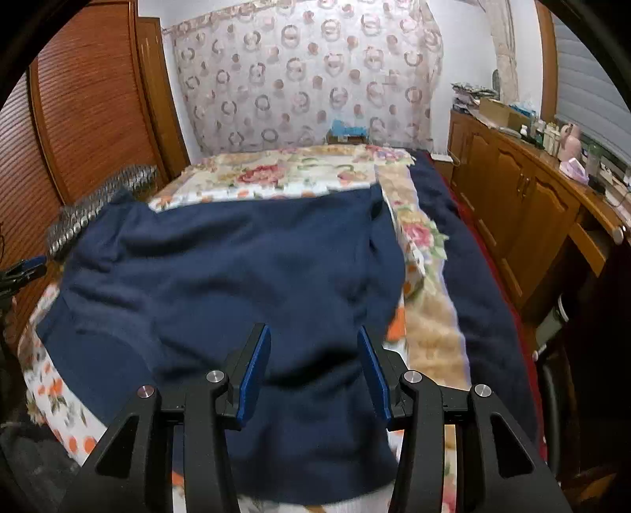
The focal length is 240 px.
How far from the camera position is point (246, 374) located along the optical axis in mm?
78

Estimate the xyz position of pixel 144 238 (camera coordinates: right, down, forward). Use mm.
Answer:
(-241, -43, 283)

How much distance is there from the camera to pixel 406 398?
0.069m

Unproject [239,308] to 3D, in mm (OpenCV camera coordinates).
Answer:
(-70, 37, 214)

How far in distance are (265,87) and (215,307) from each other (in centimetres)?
206.0

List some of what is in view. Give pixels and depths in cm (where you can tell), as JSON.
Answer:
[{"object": "wooden louvred wardrobe", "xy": [91, 111]}, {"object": "dark blue cover", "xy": [473, 268], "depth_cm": 53.9}, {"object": "floral blanket", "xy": [300, 174], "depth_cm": 107.4}]

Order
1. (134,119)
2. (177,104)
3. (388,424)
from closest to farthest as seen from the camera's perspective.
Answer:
(388,424)
(134,119)
(177,104)

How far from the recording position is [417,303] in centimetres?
48.8

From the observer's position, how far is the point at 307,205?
30.4cm

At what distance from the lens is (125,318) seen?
21.1cm

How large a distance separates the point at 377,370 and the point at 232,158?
1554 millimetres

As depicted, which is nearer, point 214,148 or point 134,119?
point 134,119

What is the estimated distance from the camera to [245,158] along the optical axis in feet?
4.330

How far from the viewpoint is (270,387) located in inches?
6.06

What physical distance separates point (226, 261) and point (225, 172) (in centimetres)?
116.2

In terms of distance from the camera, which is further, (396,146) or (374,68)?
(396,146)

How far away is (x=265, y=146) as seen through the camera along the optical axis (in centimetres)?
195.0

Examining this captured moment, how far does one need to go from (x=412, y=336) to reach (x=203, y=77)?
237.8cm
